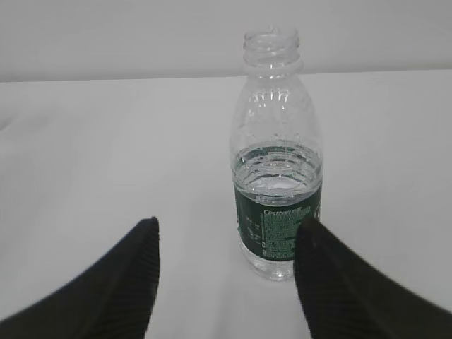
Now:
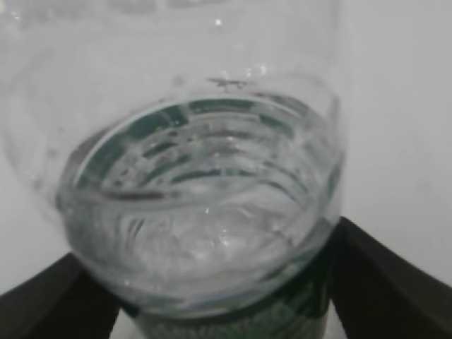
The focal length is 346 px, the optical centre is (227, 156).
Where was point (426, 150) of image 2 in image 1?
[384, 179]
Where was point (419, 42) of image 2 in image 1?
[395, 115]
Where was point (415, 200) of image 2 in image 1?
[372, 203]
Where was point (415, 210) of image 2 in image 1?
[371, 208]
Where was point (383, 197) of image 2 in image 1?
[356, 200]
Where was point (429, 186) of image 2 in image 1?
[381, 197]
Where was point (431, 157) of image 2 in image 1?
[385, 183]
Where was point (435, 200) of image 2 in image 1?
[383, 203]
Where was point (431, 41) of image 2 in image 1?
[402, 114]
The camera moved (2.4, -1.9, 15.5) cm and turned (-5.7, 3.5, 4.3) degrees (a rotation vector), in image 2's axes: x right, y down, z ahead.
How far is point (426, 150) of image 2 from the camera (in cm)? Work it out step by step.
Match in image 1: (384, 179)
Lens distortion: small
Corrected for the turn = (384, 179) rotated by (5.7, -3.5, -4.3) degrees = (359, 134)
Parallax in x = 359 - 426 = -67 px
Pixels from centre = 359 - 227 = 132 px
Depth = (focal length * move right - pixels from centre * move ahead) / parallax = (346 * 2.4 - 132 * 15.5) / (-67) = (830.4 - 2046) / (-67) = -1215.6 / (-67) = 18.1 cm
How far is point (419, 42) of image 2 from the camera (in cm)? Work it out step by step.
Match in image 1: (395, 115)
Lens distortion: small
Corrected for the turn = (395, 115) rotated by (5.7, -3.5, -4.3) degrees = (368, 69)
Parallax in x = 368 - 419 = -51 px
Pixels from centre = 368 - 227 = 141 px
Depth = (focal length * move right - pixels from centre * move ahead) / parallax = (346 * 2.4 - 141 * 15.5) / (-51) = (830.4 - 2185.5) / (-51) = -1355.1 / (-51) = 26.6 cm
